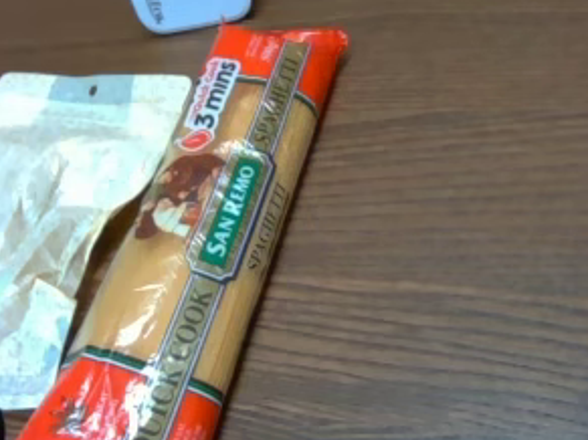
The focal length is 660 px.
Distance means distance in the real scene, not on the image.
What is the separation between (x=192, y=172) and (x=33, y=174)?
0.115 metres

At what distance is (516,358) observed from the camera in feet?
0.941

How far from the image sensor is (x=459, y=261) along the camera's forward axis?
12.72 inches

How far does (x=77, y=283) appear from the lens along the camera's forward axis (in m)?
0.342

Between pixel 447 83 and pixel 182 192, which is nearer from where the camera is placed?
pixel 182 192

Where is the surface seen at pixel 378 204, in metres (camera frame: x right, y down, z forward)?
(0.047, -0.008, 0.358)

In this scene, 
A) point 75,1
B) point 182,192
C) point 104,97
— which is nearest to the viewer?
point 182,192

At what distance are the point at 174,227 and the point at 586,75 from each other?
25.5 centimetres

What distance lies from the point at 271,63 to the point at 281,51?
13mm

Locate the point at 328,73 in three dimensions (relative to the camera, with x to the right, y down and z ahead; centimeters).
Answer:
(2.2, -9.2, 41.0)

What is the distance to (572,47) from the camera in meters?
0.398

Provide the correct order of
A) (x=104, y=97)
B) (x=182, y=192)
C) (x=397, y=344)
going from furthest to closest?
(x=104, y=97)
(x=182, y=192)
(x=397, y=344)

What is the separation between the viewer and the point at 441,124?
0.384 meters

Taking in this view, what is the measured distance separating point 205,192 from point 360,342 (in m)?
0.108

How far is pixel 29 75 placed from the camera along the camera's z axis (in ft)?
1.524

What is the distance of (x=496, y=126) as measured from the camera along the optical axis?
37.3cm

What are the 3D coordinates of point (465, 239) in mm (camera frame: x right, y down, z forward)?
(87, 10, 331)

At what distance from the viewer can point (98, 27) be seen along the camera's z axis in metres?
0.540

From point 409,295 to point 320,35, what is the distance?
186 mm

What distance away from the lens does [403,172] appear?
1.205ft

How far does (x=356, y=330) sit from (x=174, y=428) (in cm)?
9.4

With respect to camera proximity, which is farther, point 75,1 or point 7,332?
point 75,1

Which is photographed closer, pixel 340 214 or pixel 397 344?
pixel 397 344
